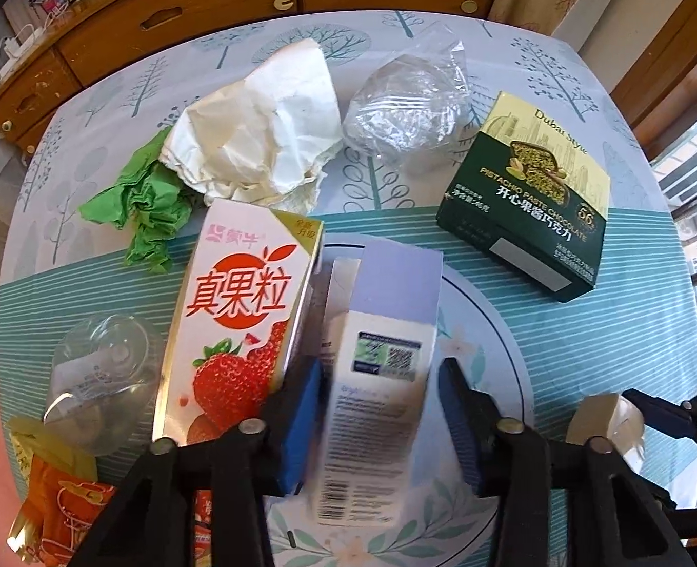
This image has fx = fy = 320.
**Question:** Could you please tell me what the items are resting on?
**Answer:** They are resting on a table covered with a patterned cloth.

**Question:** What's the depth of the green chocolate box seen at <530, 199> in this frame (millimetres)? A rough figure will do. Don't use digits.
**Answer:** one hundred thirty-five millimetres

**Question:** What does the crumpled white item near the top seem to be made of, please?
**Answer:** Paper, by the look of it

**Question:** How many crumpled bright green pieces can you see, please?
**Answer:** There is one crumpled bright green piece.

**Question:** need distance the strawberry drink carton seen at <240, 317> to the green chocolate box seen at <530, 199>
Answer in millimetres. A rough figure will do. Don't use digits.
**Answer:** one hundred forty-four millimetres

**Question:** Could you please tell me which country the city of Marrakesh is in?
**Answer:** Morocco

